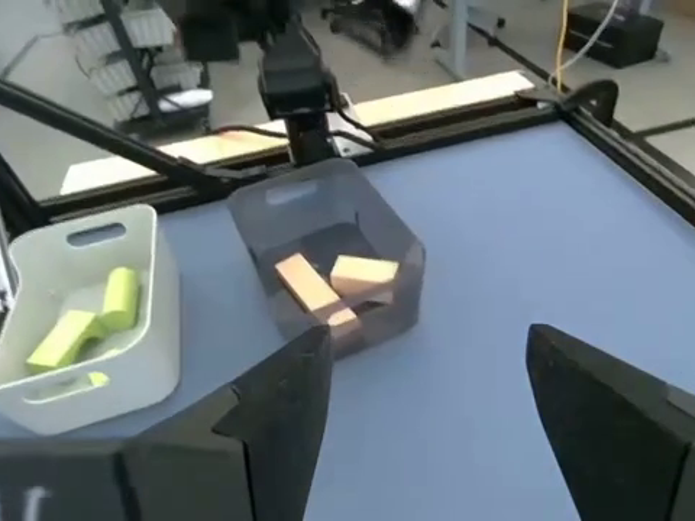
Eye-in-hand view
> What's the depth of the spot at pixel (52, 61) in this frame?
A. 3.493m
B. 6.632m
A
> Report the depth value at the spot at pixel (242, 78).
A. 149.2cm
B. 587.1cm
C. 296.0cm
C
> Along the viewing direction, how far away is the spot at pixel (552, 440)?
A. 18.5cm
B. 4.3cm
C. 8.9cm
C
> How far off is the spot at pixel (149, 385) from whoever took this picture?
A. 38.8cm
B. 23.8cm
A
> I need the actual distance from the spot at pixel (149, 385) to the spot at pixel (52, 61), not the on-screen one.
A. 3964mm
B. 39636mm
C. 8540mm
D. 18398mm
A
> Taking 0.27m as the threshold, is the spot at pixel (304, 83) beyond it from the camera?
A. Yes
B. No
A
